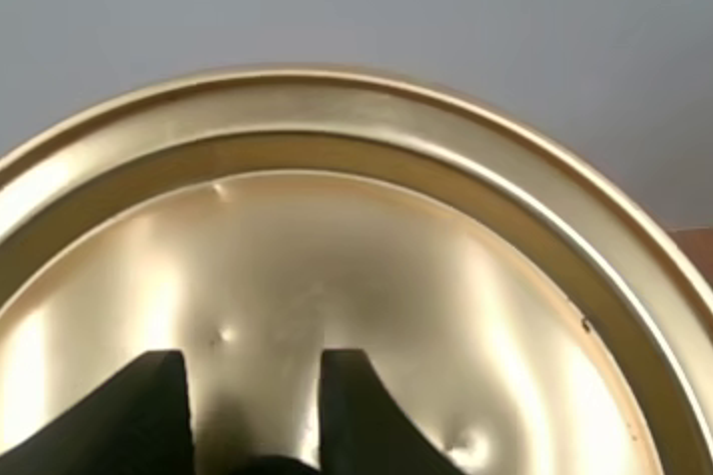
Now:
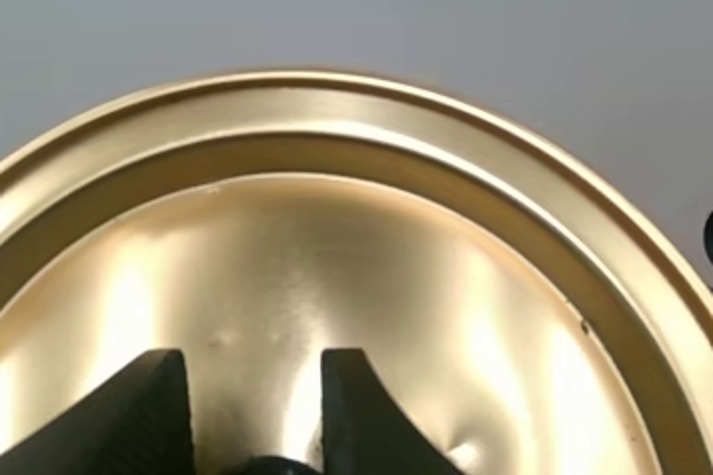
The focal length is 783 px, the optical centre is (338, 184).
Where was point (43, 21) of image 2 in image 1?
out of view
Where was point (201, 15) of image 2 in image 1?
out of view
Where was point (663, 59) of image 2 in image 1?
out of view
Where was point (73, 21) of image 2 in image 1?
out of view
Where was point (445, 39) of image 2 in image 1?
out of view
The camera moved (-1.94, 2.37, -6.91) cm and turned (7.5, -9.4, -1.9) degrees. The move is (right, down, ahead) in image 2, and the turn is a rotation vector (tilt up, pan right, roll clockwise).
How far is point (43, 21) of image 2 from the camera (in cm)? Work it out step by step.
Match in image 1: out of view, so can't triangulate
Estimated depth ≈ 46.4 cm
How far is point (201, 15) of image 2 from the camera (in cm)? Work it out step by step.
Match in image 1: out of view, so can't triangulate
Estimated depth ≈ 45.2 cm
